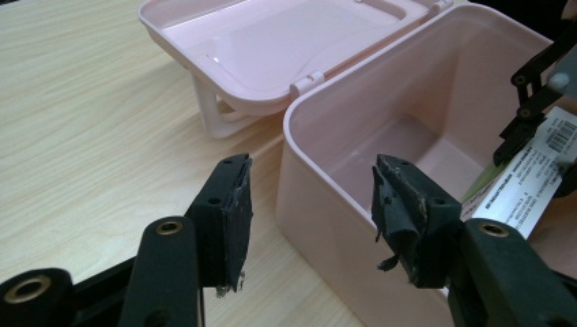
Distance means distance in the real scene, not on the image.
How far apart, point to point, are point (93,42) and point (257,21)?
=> 222mm
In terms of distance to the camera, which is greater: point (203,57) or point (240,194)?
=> point (203,57)
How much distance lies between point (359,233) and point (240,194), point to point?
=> 83mm
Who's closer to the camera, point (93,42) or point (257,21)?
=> point (257,21)
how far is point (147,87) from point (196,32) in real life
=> 111mm
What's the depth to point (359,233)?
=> 146mm
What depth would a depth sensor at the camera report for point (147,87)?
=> 318mm
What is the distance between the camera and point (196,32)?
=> 241mm
